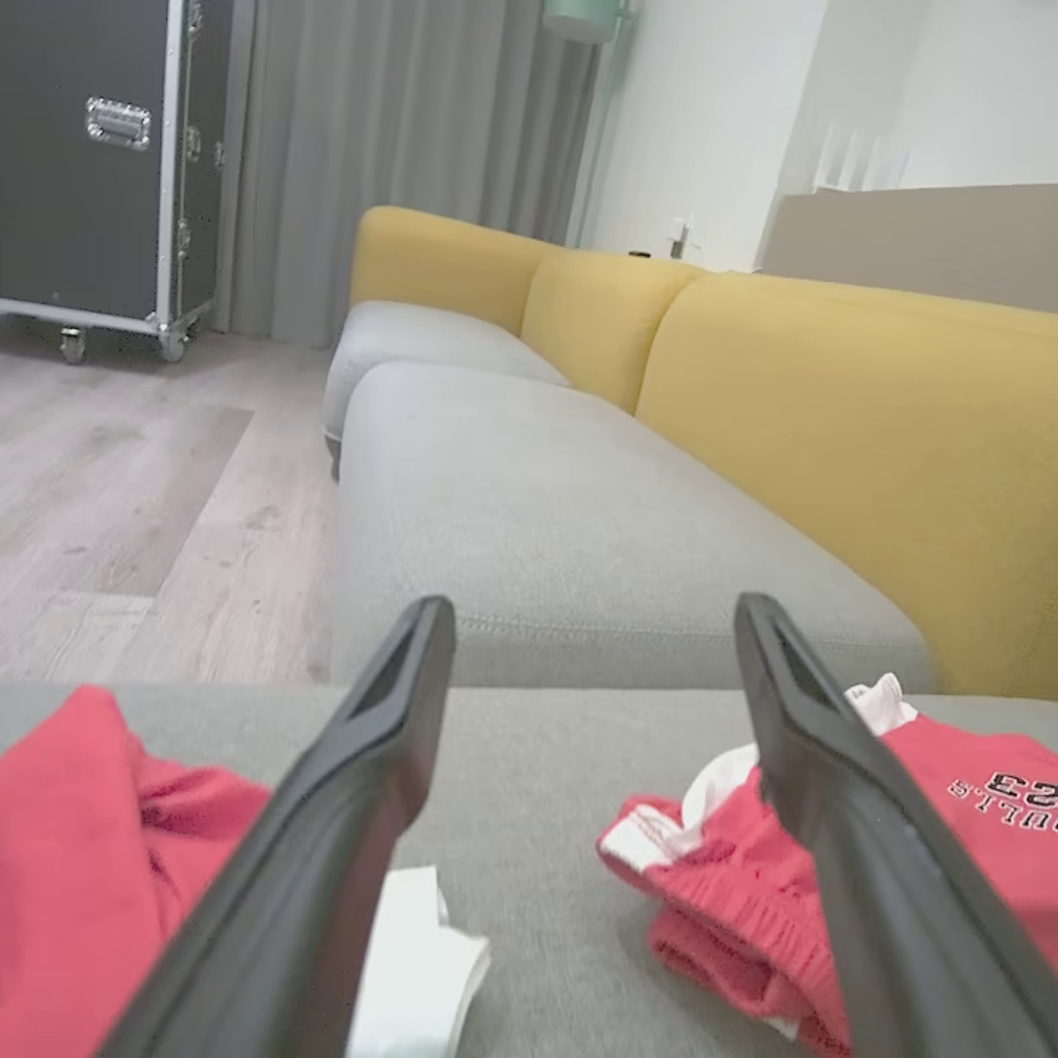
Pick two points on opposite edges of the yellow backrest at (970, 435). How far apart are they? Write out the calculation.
Real size ~ 41.8 cm
Opposite edges: (936, 659), (990, 306)
Apparent size = sqrt((990 - 936)**2 + (659 - 306)**2) = 357 px
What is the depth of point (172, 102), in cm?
190.3
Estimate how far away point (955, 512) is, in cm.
77.2
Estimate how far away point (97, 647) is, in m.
0.927
